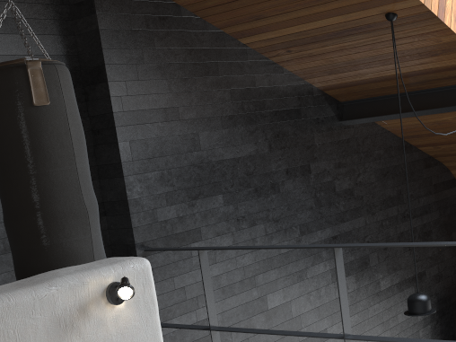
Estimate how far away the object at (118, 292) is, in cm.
284.9
